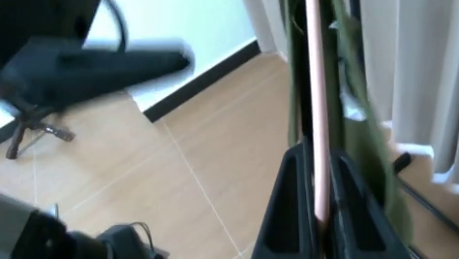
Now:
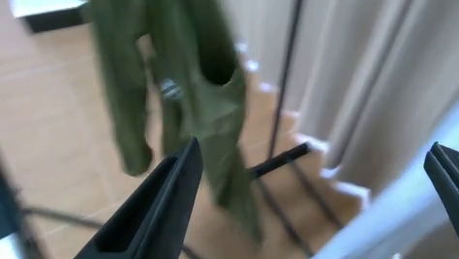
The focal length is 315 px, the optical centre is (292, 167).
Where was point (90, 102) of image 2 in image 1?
[203, 166]
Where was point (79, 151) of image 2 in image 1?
[204, 211]
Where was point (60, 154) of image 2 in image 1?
[191, 216]
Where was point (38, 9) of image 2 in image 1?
[153, 101]
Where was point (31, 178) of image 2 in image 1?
[174, 241]
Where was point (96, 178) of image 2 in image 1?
[221, 231]
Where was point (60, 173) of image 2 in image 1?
[194, 232]
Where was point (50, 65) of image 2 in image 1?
[169, 143]
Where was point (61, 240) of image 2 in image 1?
out of view
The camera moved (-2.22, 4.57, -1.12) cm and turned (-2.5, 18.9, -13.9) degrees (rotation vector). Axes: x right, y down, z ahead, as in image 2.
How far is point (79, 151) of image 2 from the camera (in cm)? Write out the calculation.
In image 1: (204, 211)
Lens distortion: small
Corrected for the turn = (204, 211) rotated by (2.5, -18.9, 13.9) degrees = (69, 163)
Shift in y = 163 - 151 = 12 px
Pixels from centre = 163 - 167 = -4 px
Depth = (focal length * move down - pixels from centre * move ahead) / shift = (315 * 4.57 - (-4) * (-1.12)) / 12 = (1439.55 - 4.48) / 12 = 1435.07 / 12 = 119.6 cm
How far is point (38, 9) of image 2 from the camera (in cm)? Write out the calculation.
In image 1: (153, 101)
Lens distortion: too large to triangulate
Depth ~ 149.8 cm
